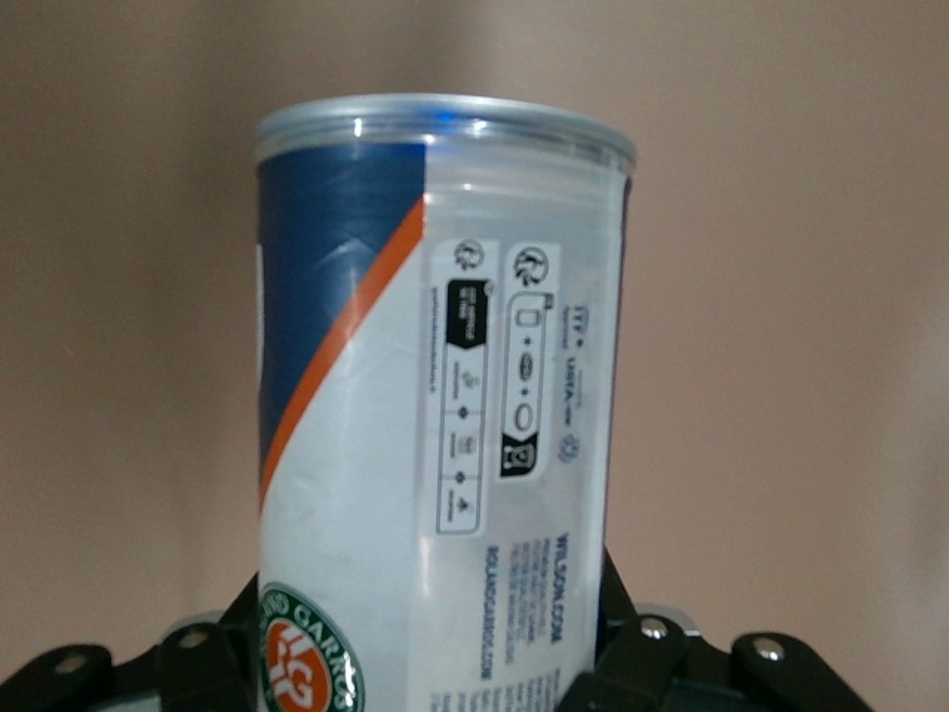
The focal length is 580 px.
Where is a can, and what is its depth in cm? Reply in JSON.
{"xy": [439, 245], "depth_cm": 8.9}
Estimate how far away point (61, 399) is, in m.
0.29
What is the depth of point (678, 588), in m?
0.33
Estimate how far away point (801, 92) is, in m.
0.35
